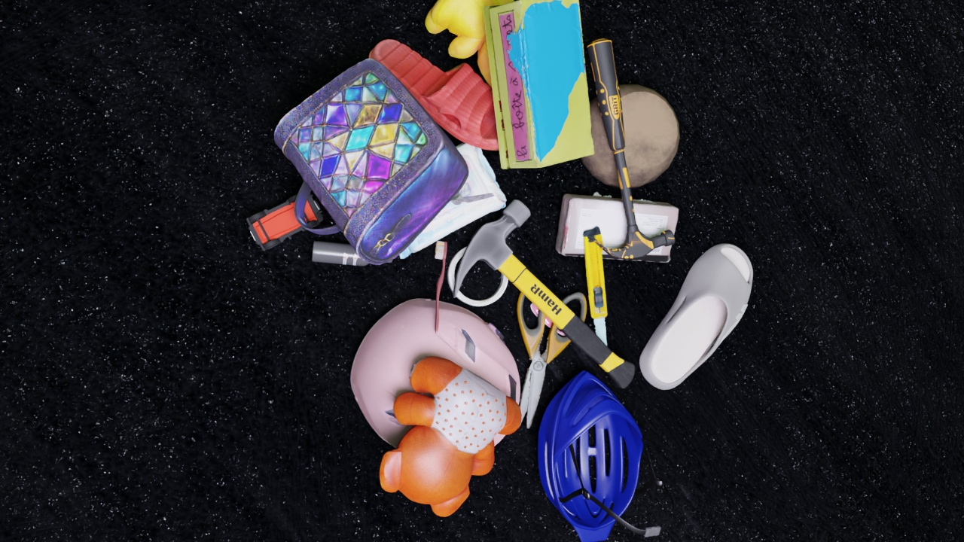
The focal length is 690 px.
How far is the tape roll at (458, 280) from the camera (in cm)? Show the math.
Edges: (450, 262), (499, 298)
Actual span across the line of sight ≈ 9.3 cm
Span in pixels = sqrt((499 - 450)^2 + (298 - 262)^2) = 61 px
Distance from the camera = focal length * actual span / span in pixels = 690 * 9.3 / 61 = 105.2 cm
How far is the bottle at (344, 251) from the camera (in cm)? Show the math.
Edges: (311, 257), (369, 263)
Actual span across the line of sight ≈ 8.4 cm
Span in pixels = sqrt((369 - 311)^2 + (263 - 257)^2) = 58 px
Distance from the camera = focal length * actual span / span in pixels = 690 * 8.4 / 58 = 99.9 cm
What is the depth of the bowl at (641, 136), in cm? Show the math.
Edges: (633, 84), (633, 188)
Actual span across the line of sight ≈ 16.0 cm
Span in pixels = 188 - 84 = 104 px
Distance from the camera = focal length * actual span / span in pixels = 690 * 16.0 / 104 = 106.2 cm
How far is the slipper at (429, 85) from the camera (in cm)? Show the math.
Edges: (384, 39), (498, 149)
Actual span across the line of sight ≈ 22.5 cm
Span in pixels = sqrt((498 - 384)^2 + (149 - 39)^2) = 158 px
Distance from the camera = focal length * actual span / span in pixels = 690 * 22.5 / 158 = 98.3 cm
